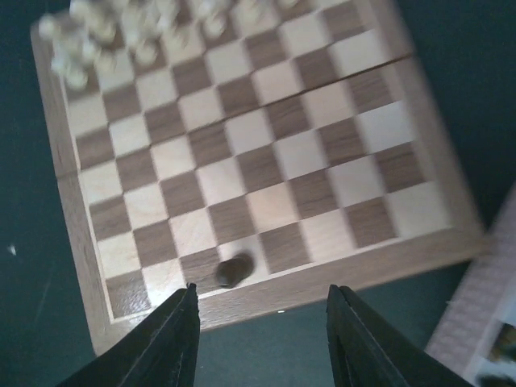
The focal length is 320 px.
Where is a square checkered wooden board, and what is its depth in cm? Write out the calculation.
Position in the image: (266, 140)
Edges: (80, 190), (402, 92)
Apparent size = √((402 - 80)² + (190 - 92)²) = 337 px
Real size ≈ 25.4 cm
Distance from the camera = focal length · real size / apparent size = 320 · 25.4 / 337 = 24.1 cm
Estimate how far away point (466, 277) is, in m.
0.223
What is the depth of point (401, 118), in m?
0.218
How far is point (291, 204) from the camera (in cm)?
22.4
